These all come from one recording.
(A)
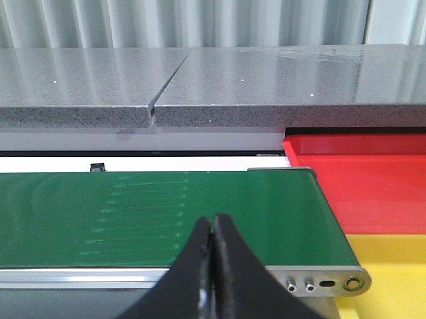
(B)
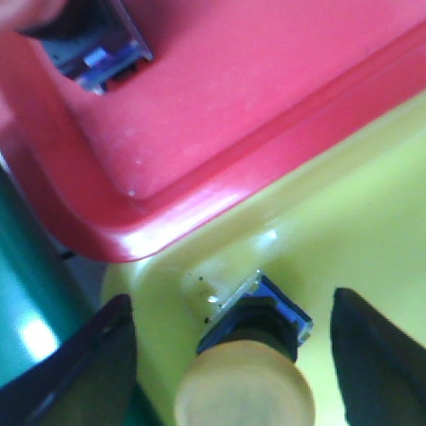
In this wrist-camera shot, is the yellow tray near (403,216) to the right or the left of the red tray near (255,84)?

right

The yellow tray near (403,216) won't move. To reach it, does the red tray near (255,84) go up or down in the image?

down

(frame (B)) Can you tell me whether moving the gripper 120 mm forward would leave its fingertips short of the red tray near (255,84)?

no

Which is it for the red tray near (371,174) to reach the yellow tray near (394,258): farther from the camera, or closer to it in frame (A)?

closer

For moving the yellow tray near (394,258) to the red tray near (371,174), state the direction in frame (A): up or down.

up

